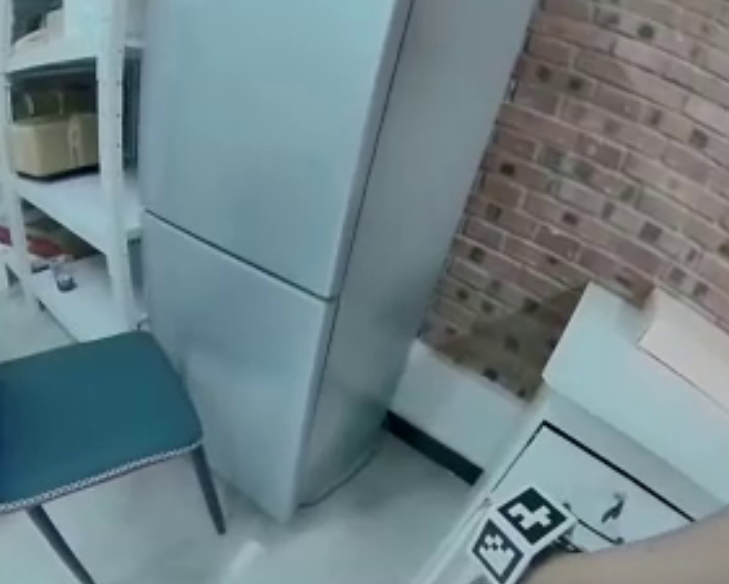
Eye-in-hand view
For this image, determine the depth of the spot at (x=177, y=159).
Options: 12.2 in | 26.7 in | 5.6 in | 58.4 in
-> 26.7 in
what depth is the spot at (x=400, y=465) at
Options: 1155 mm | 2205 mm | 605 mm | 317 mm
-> 1155 mm
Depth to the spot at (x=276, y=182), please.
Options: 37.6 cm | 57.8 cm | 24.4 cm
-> 57.8 cm
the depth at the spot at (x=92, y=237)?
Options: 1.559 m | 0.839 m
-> 0.839 m
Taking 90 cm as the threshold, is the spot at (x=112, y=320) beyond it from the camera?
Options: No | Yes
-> Yes
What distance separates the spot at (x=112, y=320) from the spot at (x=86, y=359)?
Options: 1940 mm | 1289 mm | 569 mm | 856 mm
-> 569 mm
